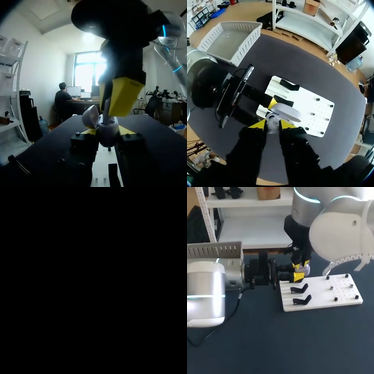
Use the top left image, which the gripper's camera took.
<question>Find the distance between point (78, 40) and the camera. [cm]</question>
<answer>223.0 centimetres or so.</answer>
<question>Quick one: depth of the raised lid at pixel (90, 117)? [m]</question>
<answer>Maybe 0.098 metres.</answer>
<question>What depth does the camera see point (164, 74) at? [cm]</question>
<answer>About 201.4 centimetres from the camera.</answer>
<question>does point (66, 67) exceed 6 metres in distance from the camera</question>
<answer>No.</answer>
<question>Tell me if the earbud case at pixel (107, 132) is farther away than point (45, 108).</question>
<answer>No.</answer>
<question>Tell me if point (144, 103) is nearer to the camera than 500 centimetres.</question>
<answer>Yes.</answer>
